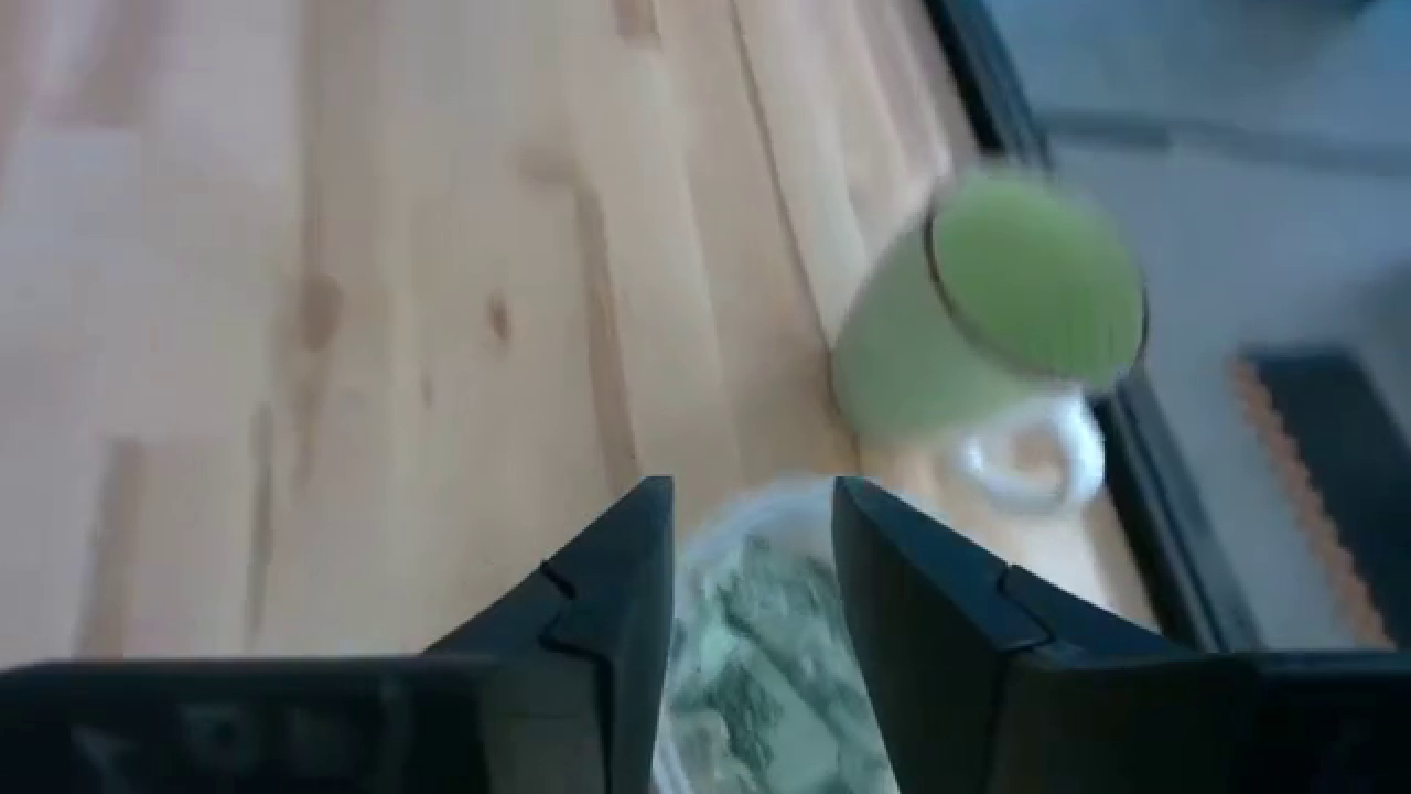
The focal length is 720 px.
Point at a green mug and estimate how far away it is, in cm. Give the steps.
Location: (997, 316)
Opposite edges: (950, 447), (1072, 200)
Size in pixels = sqrt((1072 - 950)^2 + (447 - 200)^2) = 275 px
Physical size ≈ 10.1 cm
Depth = focal length * physical size / size in pixels = 720 * 10.1 / 275 = 26.4 cm
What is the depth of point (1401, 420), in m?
1.800
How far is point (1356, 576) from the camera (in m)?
1.540
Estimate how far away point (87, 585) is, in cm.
21.5
